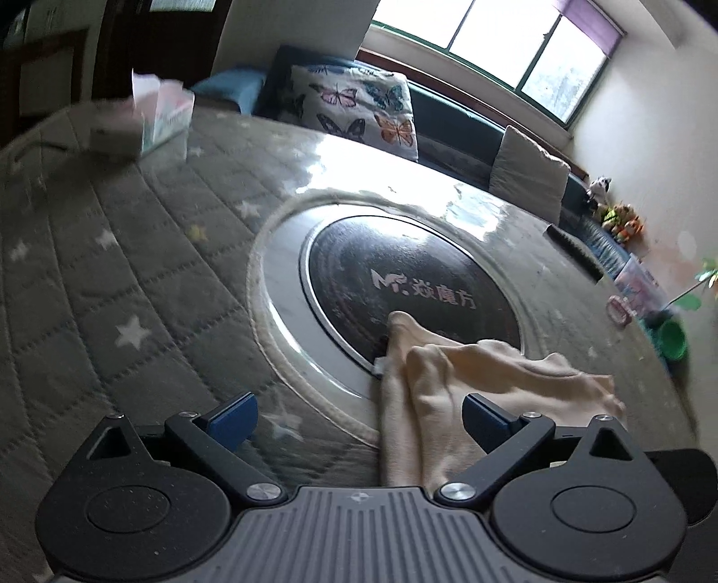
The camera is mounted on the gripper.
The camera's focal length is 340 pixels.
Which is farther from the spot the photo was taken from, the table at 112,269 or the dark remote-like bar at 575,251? The dark remote-like bar
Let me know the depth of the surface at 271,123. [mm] 458 mm
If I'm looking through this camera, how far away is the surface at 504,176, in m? 1.802 m
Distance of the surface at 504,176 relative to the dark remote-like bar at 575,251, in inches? 57.5 in
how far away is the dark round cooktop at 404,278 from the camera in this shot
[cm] 31.2 cm
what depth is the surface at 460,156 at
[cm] 178.8 cm
